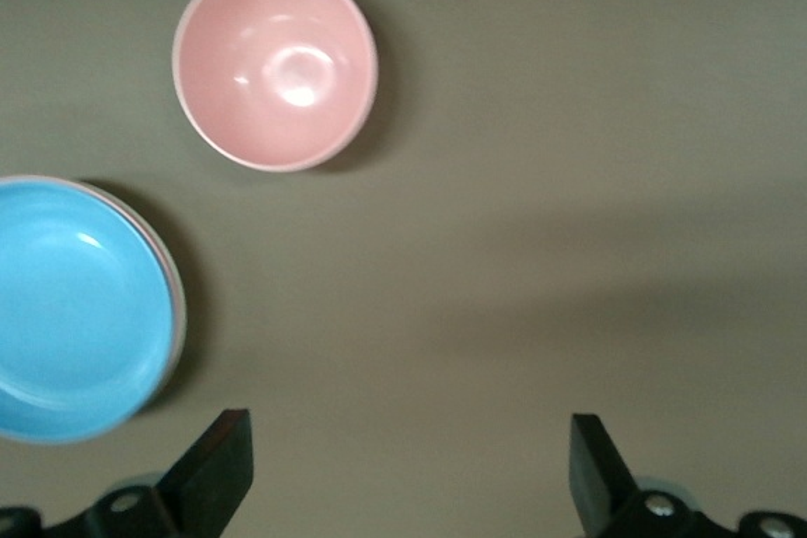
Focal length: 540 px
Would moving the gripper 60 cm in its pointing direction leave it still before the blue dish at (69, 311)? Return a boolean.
false
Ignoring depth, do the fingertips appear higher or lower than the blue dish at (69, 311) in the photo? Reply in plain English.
In the photo, the fingertips appear lower than the blue dish at (69, 311).
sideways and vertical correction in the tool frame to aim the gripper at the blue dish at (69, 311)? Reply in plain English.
In the tool frame, pointing the fingers straight at the blue dish at (69, 311) calls for a shift of 29.3 cm to the left and 3.7 cm down.
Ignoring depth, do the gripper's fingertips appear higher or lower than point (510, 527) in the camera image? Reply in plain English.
The gripper's fingertips are higher in the camera image.
